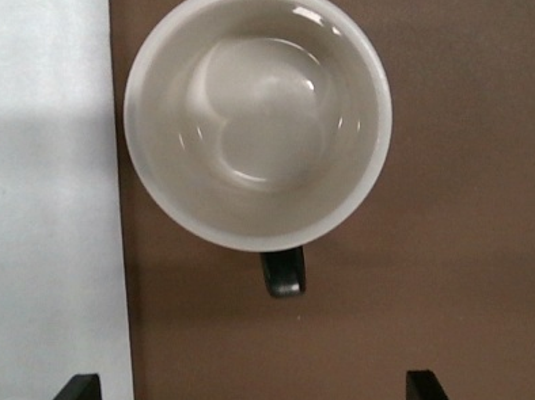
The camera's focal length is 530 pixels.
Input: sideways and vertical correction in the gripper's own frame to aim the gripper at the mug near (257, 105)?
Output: 0.5 centimeters left / 9.0 centimeters up
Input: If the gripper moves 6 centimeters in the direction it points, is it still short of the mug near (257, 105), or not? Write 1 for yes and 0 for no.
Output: 1
